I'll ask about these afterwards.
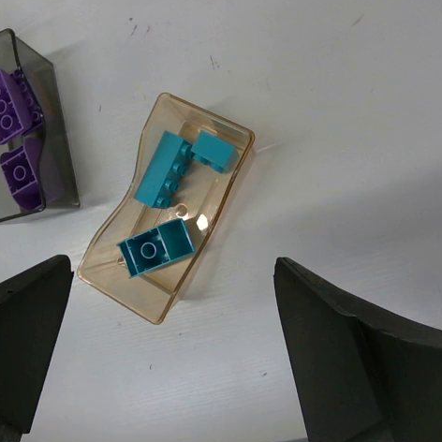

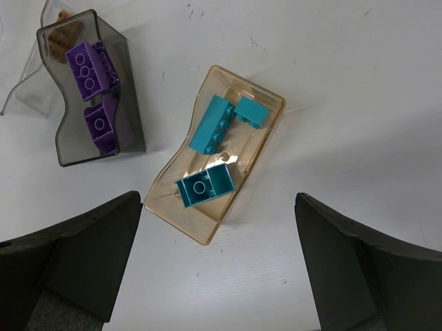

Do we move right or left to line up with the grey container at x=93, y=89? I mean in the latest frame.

left

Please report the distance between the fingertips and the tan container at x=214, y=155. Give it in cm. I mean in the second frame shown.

17.8 centimetres

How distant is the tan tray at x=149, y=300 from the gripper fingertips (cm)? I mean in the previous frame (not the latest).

20.3 centimetres

